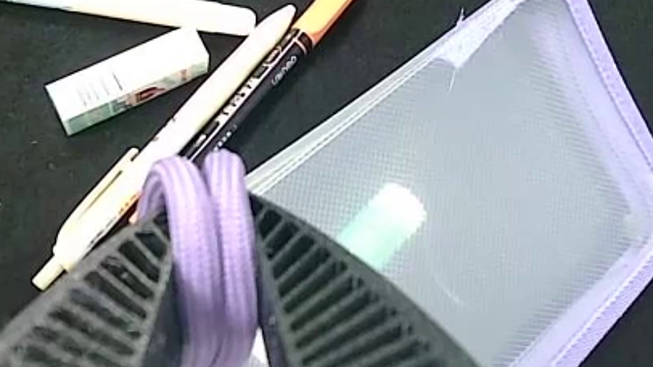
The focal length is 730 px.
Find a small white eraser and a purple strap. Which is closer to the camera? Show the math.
Small white eraser: pixel (86, 97), depth ≈ 26.8 cm
Purple strap: pixel (208, 202), depth ≈ 12.3 cm
Comparison: 12.3 < 26.8
Closer to the camera: purple strap
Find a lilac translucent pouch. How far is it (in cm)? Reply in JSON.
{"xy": [497, 176], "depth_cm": 28.6}
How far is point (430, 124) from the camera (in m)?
0.292
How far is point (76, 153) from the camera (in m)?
0.276
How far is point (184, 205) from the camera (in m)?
0.121
